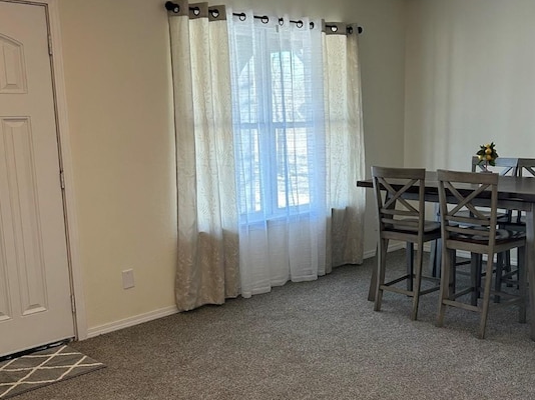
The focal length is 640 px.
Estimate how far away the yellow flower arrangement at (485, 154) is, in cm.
457.8
